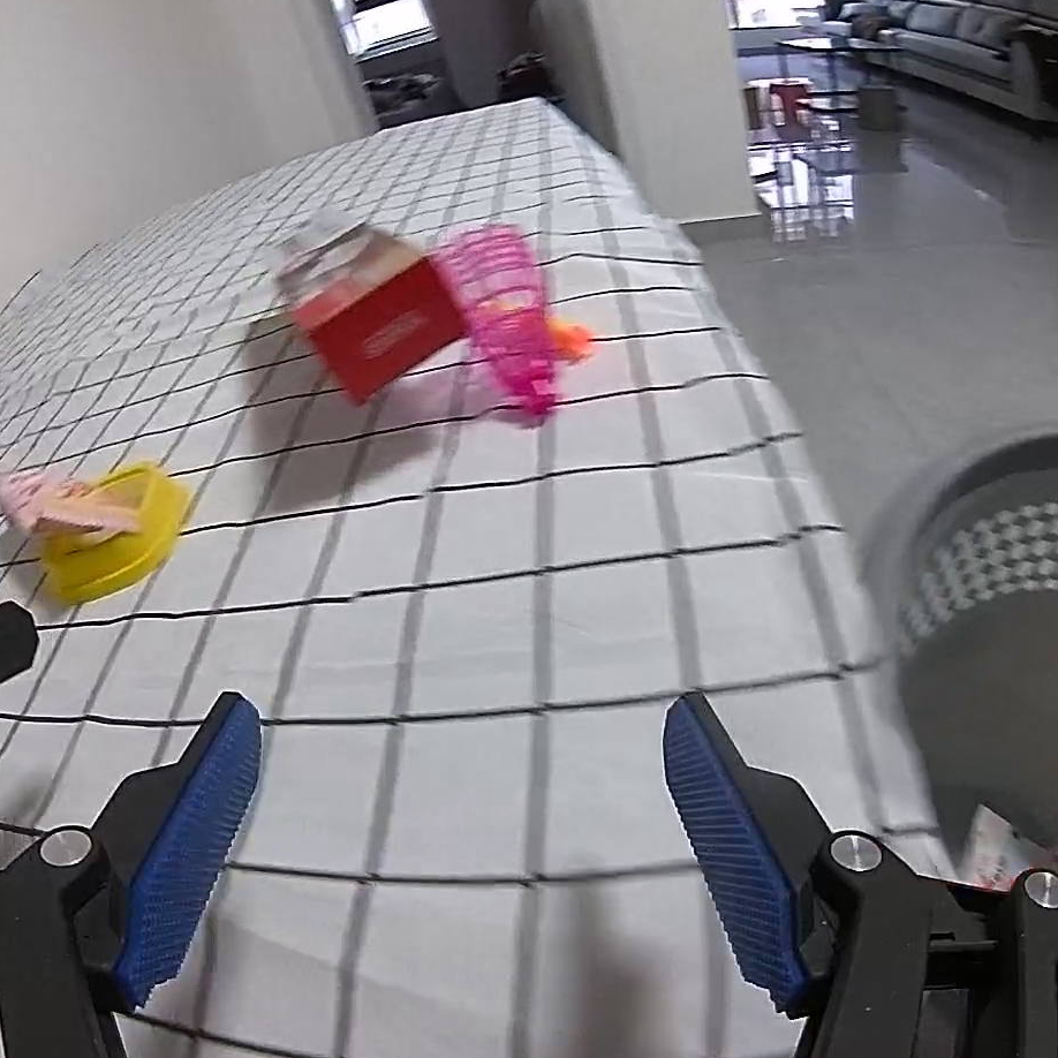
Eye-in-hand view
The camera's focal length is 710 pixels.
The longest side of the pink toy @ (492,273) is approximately three inches.
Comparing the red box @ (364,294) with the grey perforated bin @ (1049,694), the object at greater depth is the grey perforated bin.
